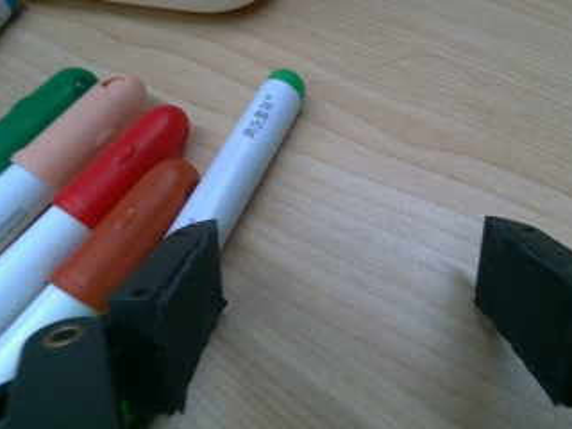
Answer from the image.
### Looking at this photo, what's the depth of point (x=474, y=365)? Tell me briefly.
That's 9.4 centimeters.

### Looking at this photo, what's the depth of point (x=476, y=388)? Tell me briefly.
That's 9.1 centimeters.

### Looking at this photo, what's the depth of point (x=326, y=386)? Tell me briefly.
That's 9.6 centimeters.

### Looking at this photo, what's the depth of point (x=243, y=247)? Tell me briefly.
That's 11.8 centimeters.

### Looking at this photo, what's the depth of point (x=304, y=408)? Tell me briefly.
That's 9.4 centimeters.

